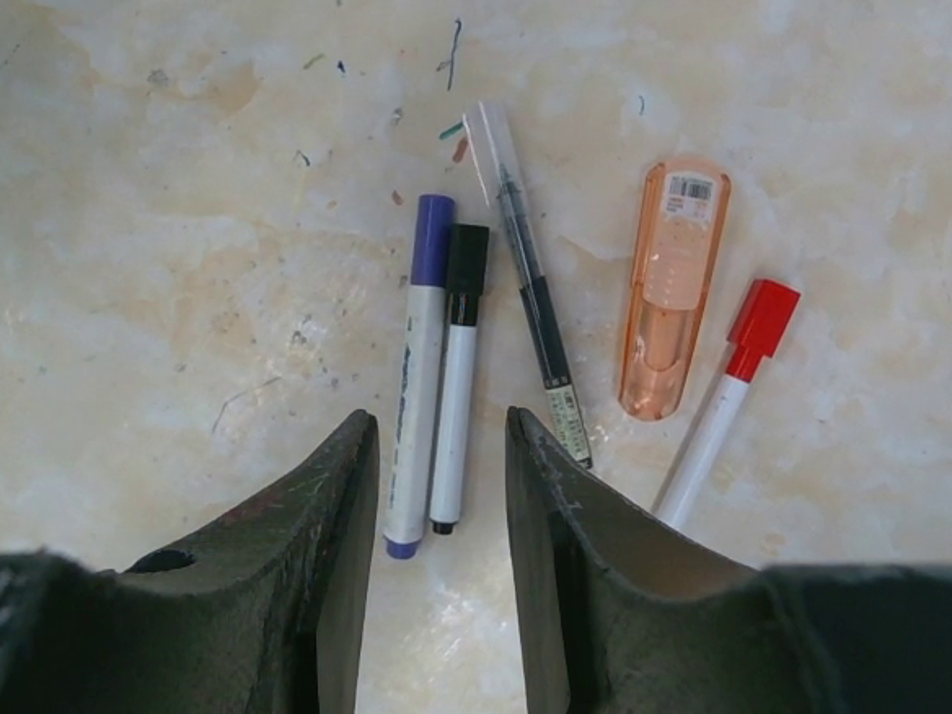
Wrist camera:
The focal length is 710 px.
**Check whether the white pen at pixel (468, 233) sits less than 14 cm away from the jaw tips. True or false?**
True.

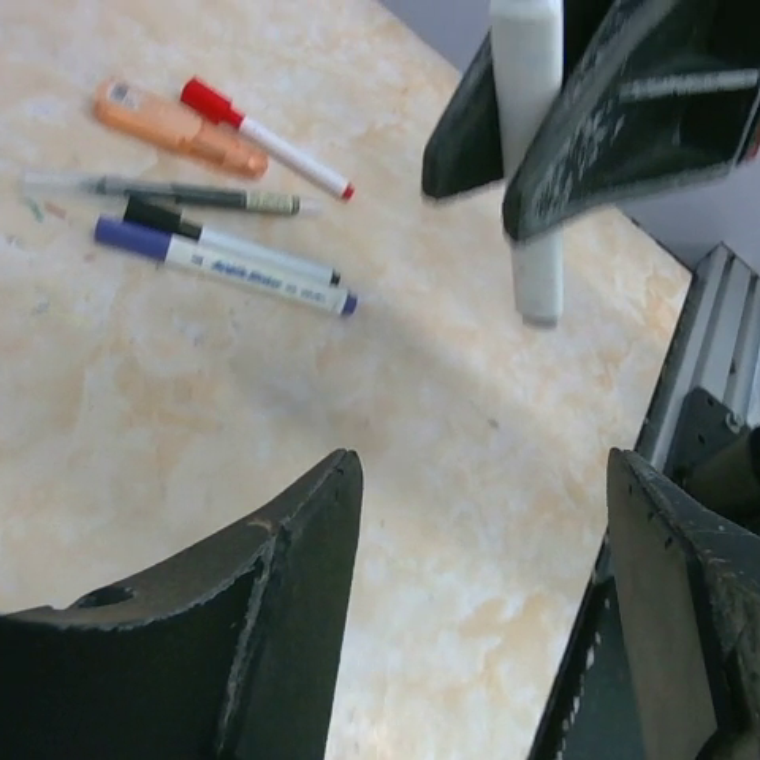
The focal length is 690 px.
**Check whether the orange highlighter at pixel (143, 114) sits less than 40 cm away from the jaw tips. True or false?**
True.

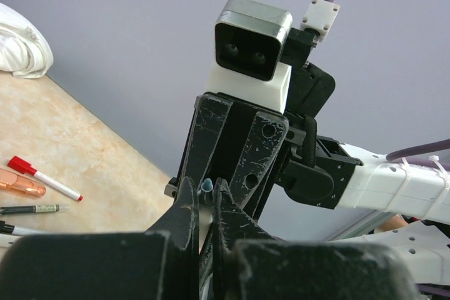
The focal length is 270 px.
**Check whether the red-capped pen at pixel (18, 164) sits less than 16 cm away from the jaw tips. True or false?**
False.

